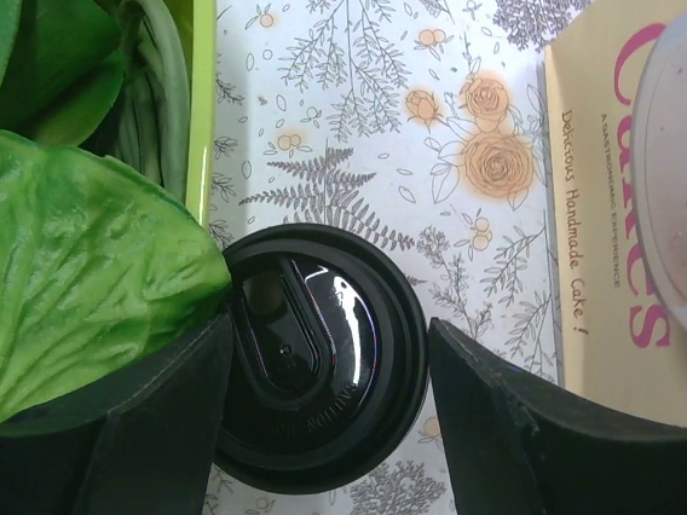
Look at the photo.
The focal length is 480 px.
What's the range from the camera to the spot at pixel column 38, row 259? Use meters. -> about 0.121m
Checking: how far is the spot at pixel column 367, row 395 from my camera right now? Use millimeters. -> about 155mm
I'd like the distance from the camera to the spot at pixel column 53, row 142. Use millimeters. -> about 187mm
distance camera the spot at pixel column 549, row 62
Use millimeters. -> about 281mm
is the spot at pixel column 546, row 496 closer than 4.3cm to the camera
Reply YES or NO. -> NO
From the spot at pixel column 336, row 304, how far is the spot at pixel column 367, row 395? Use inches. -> about 1.3in
